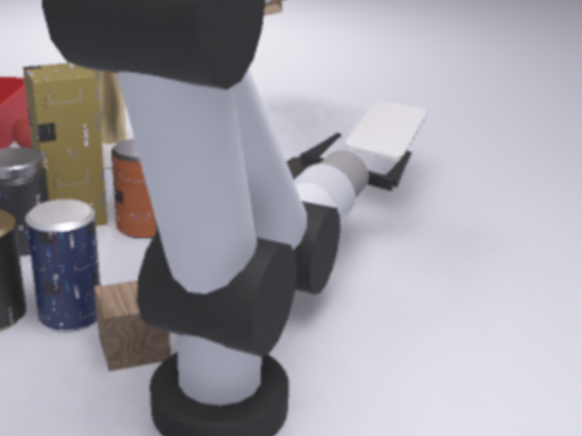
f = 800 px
Measured point to point, the block at (126, 329) and the spot at (218, 367) are 134 mm apart.
Measured from the camera, the block at (126, 329) is 737 mm away.
In this image, the depth of the spot at (158, 155) is roughly 518 mm.
The distance from the spot at (163, 300) to the spot at (203, 350) is 54 mm.
